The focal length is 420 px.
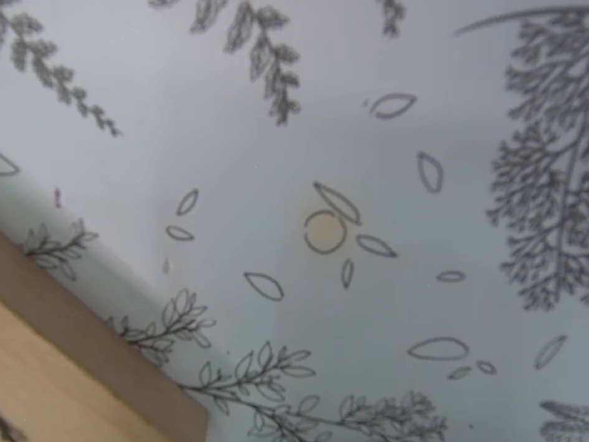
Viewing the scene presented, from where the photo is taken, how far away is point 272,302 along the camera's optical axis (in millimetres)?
78

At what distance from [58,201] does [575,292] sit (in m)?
0.095

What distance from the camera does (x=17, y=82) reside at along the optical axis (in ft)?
0.216

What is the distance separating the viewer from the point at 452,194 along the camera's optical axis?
7.7 cm

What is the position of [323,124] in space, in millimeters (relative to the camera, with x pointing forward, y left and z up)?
(72, -4, 14)

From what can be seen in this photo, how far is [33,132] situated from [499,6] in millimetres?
76

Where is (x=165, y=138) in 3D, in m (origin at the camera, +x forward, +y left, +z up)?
(0.070, 0.022, 0.013)

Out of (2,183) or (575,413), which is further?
(575,413)

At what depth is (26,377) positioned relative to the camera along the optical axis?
62mm

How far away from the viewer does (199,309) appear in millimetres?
77

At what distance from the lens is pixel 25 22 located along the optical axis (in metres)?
0.064

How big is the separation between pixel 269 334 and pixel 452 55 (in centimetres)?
5.3

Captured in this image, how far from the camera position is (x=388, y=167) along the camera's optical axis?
0.075m

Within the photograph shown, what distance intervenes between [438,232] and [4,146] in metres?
0.077

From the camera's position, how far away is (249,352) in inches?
3.15

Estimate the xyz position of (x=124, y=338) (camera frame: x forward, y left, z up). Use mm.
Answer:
(77, 34, -22)

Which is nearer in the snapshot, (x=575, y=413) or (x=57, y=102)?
(x=57, y=102)

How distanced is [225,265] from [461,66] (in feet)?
0.160

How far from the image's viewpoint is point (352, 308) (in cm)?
8.0
